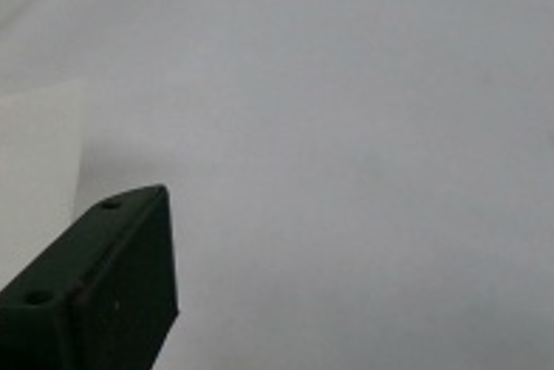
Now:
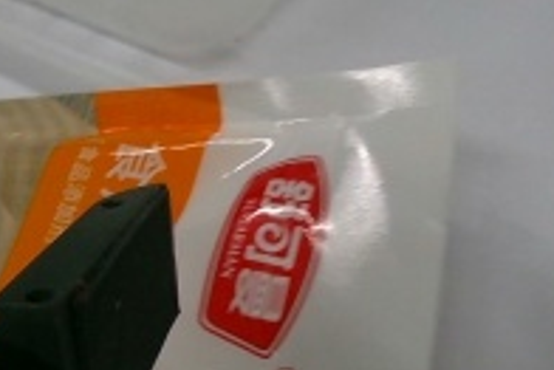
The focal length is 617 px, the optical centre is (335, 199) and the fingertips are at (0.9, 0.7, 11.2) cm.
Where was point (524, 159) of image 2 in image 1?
[197, 168]
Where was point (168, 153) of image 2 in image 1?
out of view
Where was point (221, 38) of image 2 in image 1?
out of view
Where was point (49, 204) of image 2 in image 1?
out of view
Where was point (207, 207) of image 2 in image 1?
out of view
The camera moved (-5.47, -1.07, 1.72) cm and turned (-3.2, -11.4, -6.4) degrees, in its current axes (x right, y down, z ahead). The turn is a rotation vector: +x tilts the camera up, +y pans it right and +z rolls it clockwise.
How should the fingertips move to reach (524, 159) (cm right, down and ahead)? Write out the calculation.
In image 1: (197, 168)
Lens distortion: small
Without the rotation = (197, 168) rotated by (3.2, 11.4, 6.4) degrees = (328, 126)
Shift in x = 328 - 524 = -196 px
Pixels from centre = 328 - 335 = -7 px
Depth = (focal length × move right - pixels from centre × move ahead) / shift = (617 × (-5.47) - (-7) × 1.72) / (-196) = (-3374.99 - (-12.04)) / (-196) = -3362.95 / (-196) = 17.2 cm
Right of the camera = (x - centre x) × depth / focal length = (524 - 335) × 17.2 / 617 = 5.3 cm
Down from the camera = (y - centre y) × depth / focal length = (159 - 199) × 17.2 / 617 = -1.1 cm
Offset = (right, down, depth) - fingertips = (5.3, -1.1, 17.2) - (0.9, 0.7, 11.2) = (4.4, -1.8, 6.0) cm
Between the fingers? no
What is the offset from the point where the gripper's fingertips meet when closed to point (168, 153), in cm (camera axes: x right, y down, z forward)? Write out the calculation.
In image 1: out of view, so can't triangulate
Estimated depth ≈ 16.3 cm
Right of the camera = (x - centre x) × depth / focal length = (168 - 335) × 16.3 / 617 = -4.4 cm
Down from the camera = (y - centre y) × depth / focal length = (153 - 199) × 16.3 / 617 = -1.2 cm
Offset = (right, down, depth) - fingertips = (-4.4, -1.2, 16.3) - (0.9, 0.7, 11.2) = (-5.3, -1.9, 5.1) cm
Between the fingers? no
